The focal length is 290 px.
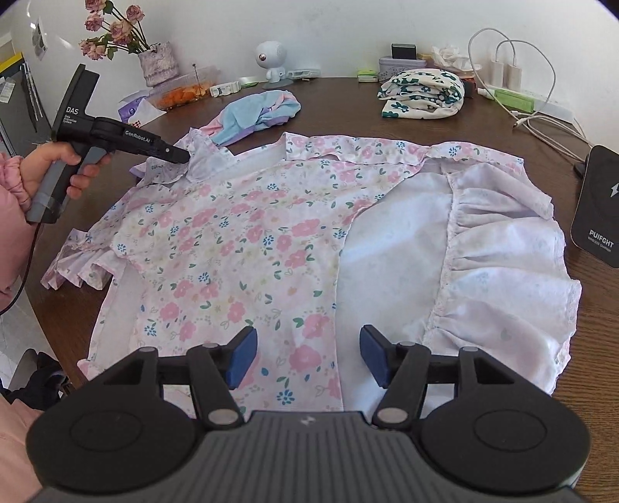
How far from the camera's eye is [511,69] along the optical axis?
38.2cm

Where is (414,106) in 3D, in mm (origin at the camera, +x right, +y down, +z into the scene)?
(170, -252, 395)

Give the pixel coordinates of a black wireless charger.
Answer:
[596,209]

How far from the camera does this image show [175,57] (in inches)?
30.96

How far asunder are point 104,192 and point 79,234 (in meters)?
0.165

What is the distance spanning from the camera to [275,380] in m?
0.156

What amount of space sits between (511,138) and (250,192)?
1.237 feet

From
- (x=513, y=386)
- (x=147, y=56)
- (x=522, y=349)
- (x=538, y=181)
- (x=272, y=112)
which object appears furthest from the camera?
(x=147, y=56)

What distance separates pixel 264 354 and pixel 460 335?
11.8cm

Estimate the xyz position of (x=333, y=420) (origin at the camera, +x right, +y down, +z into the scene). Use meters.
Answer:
(0.005, 0.034, 0.055)

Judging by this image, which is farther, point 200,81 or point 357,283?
point 200,81

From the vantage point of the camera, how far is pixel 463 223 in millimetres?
207

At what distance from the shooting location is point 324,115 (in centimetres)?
43.2

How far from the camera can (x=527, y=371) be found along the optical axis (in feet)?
0.361

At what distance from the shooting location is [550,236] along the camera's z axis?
0.164m

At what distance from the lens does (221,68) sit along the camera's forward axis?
2.517ft

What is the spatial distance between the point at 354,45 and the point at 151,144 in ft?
1.878

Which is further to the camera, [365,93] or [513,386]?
[365,93]
